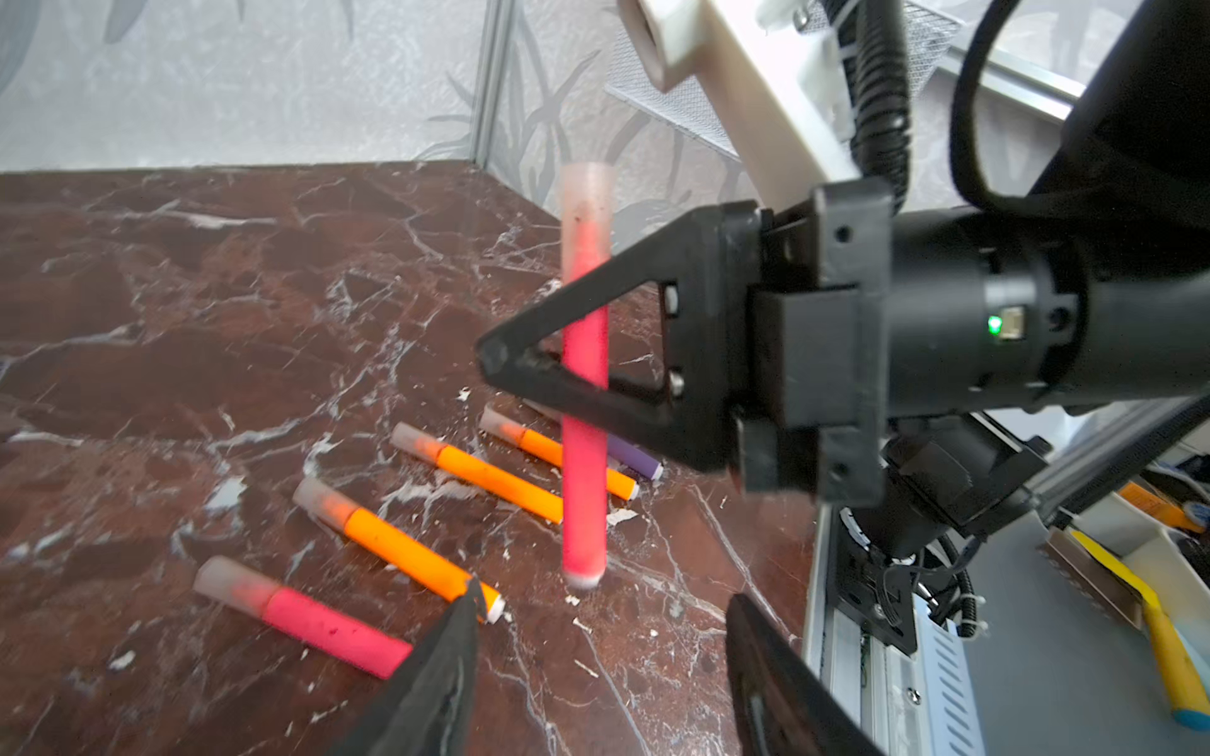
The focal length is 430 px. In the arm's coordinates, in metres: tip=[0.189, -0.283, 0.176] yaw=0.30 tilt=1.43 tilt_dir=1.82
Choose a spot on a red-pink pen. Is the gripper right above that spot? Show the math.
Red-pink pen: pixel (583, 457)
Where the gripper would land: below the picture
Offset right in the picture ≈ -0.004 m
Offset up in the picture ≈ 0.052 m
Picture right, in the arm's axes = (cos(yaw), sin(yaw)) = (cos(0.30), sin(0.30)) = (0.955, 0.296)
Picture up, in the arm's axes = (-sin(yaw), cos(yaw)) = (-0.296, 0.955)
Move = offset right × picture right + offset up × picture up = -0.004 × (0.955, 0.296) + 0.052 × (-0.296, 0.955) = (-0.019, 0.048) m
Target = tip + move = (0.189, -0.283) + (-0.019, 0.048) = (0.170, -0.235) m
Length of the move = √((-0.019)² + 0.048²) = 0.052 m
Lined up (within 0.02 m)? 0.052 ≥ 0.02, so no
